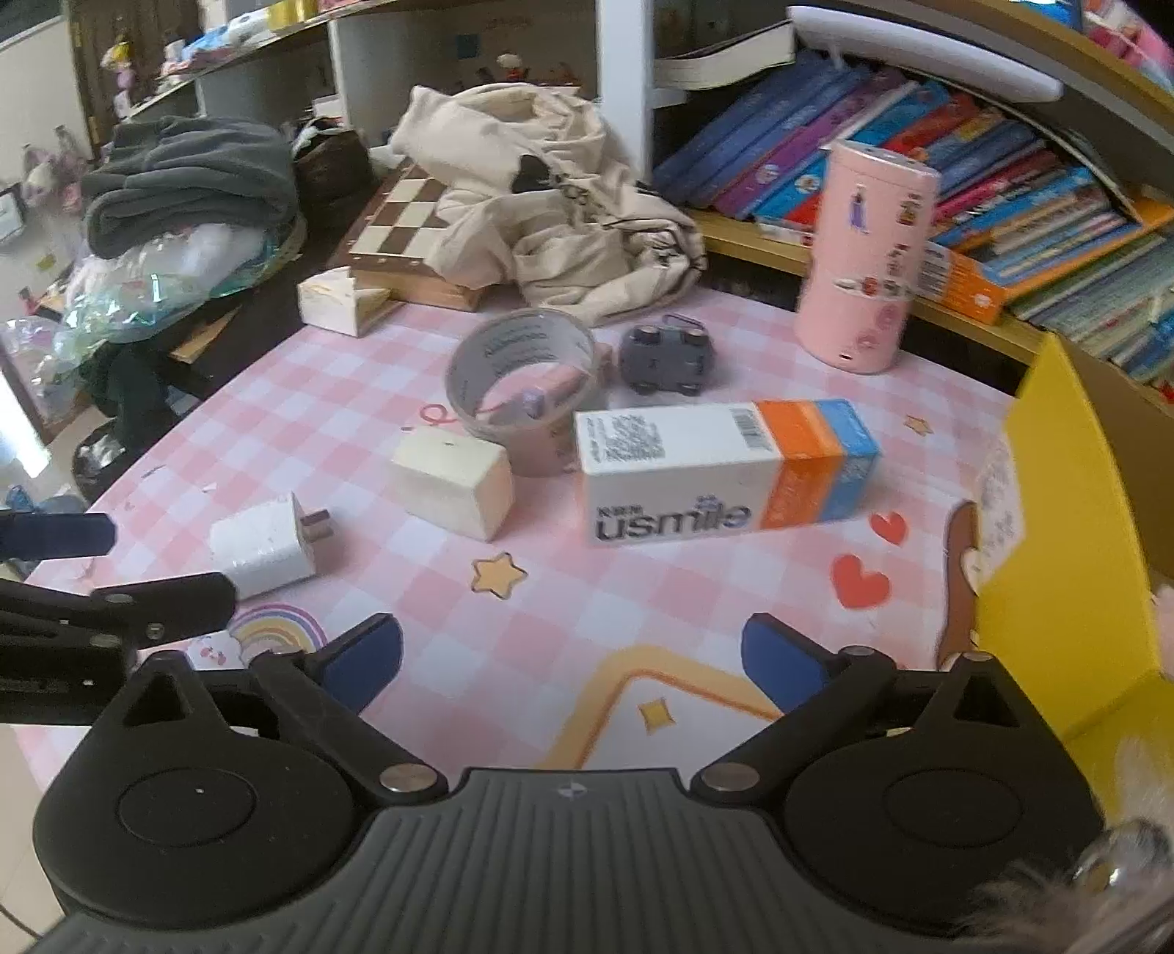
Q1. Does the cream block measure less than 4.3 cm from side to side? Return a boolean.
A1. false

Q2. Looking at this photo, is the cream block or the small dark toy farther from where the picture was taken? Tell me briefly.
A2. I'd go with the small dark toy.

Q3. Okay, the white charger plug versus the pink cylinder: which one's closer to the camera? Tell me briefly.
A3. The white charger plug is nearer.

